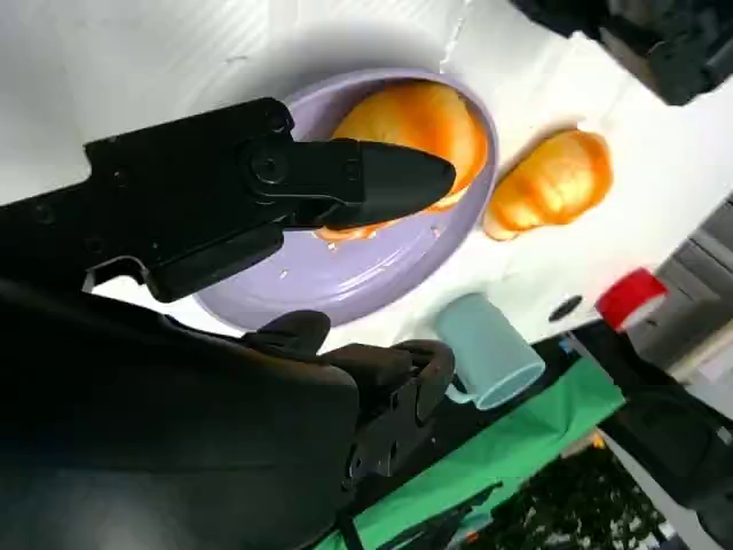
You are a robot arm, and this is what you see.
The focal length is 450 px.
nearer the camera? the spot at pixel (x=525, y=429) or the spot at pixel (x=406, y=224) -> The spot at pixel (x=406, y=224).
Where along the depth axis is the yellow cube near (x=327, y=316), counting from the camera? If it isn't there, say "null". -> null
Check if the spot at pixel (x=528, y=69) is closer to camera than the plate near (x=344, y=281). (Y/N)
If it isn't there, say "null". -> Y.
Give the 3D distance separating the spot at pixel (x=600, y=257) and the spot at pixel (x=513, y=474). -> 25.4 in.
